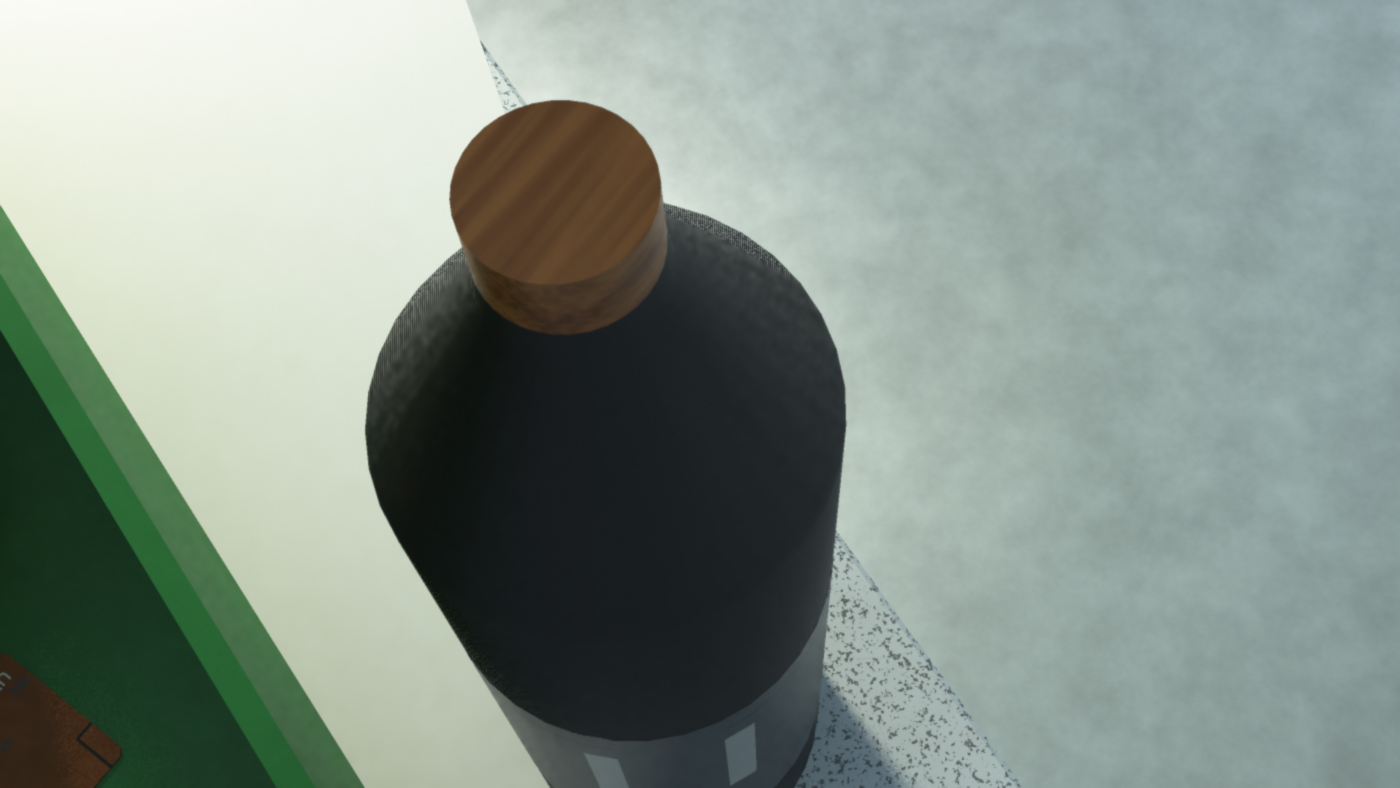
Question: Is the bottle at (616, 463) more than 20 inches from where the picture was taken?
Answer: No

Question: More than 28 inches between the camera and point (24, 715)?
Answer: No

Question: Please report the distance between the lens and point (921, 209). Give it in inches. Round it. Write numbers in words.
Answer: Sixty-two inches

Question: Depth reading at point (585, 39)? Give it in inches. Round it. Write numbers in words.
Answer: Sixty-five inches

